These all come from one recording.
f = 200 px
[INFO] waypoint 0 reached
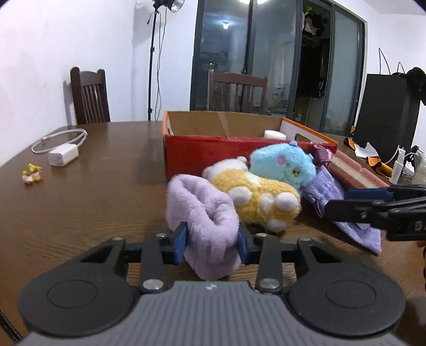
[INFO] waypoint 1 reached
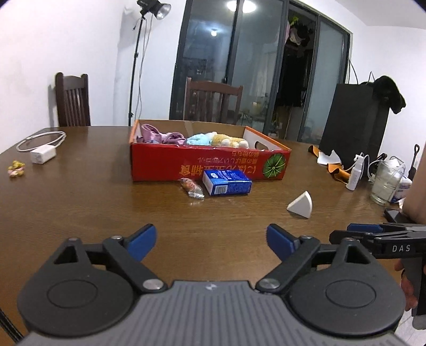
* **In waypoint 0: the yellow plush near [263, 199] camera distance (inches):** 8
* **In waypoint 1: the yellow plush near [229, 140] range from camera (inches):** 18
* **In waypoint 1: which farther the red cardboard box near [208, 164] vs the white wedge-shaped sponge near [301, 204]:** red cardboard box
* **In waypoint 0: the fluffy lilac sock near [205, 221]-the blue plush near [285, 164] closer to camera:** fluffy lilac sock
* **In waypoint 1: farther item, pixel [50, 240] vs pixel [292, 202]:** pixel [292, 202]
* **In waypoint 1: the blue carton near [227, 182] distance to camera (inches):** 13
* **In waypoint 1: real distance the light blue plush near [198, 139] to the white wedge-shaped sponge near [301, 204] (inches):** 11
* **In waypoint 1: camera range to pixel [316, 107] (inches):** 91
